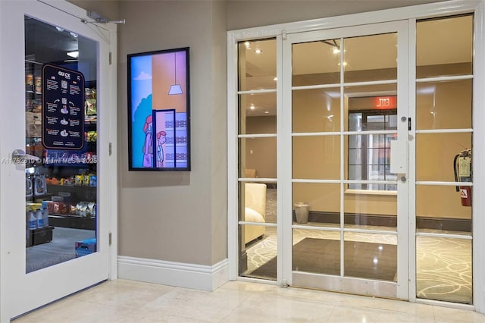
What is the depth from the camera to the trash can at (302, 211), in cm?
325.2
